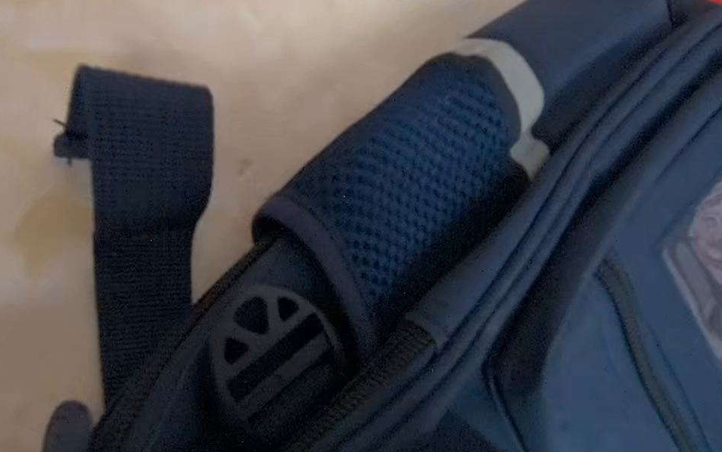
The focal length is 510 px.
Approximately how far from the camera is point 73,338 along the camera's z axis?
0.109 metres

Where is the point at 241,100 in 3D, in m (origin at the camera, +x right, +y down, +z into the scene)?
(-0.036, -0.034, 0.150)

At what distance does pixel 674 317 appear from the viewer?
16.8 cm

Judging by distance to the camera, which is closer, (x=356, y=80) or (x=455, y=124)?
(x=455, y=124)

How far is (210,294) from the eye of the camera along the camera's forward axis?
115mm

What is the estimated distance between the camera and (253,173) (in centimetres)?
14.7

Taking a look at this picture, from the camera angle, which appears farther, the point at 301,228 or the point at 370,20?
the point at 370,20

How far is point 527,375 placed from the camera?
12.9cm

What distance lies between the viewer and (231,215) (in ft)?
0.459

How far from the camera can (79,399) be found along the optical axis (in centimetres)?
10.7

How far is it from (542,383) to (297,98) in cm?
10.1

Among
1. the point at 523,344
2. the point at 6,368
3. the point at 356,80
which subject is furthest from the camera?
the point at 356,80

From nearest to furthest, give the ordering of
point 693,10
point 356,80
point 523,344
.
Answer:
point 523,344 → point 356,80 → point 693,10

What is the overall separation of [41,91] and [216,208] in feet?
0.167

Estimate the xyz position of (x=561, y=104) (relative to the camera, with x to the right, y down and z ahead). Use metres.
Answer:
(0.054, -0.031, 0.162)

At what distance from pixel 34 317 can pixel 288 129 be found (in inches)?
3.46

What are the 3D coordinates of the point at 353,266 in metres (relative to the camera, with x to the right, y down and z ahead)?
(-0.003, 0.009, 0.118)

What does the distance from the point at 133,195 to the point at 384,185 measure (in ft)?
0.195

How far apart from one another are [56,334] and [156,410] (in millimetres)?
34

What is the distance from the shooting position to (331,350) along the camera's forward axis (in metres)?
0.115

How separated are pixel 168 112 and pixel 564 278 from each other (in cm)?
10.4

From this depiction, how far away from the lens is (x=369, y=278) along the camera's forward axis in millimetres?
120
